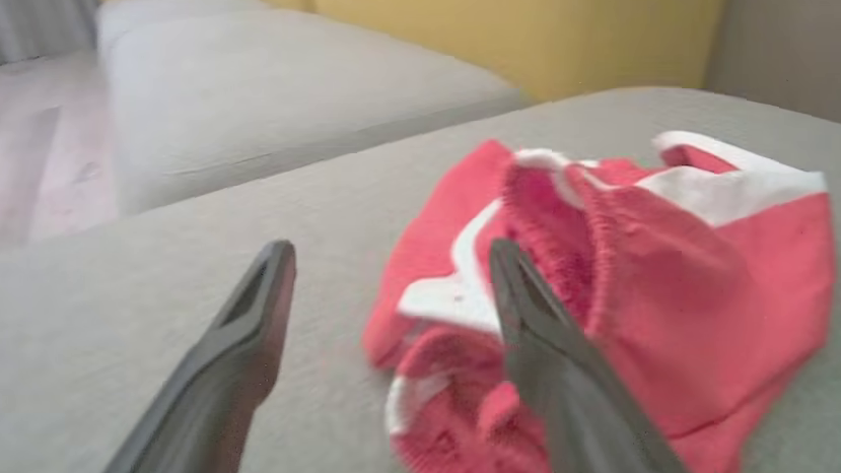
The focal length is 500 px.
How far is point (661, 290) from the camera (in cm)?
17.0
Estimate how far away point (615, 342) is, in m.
0.149
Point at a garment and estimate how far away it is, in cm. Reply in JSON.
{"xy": [680, 248], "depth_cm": 17.3}
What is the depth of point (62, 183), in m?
1.350
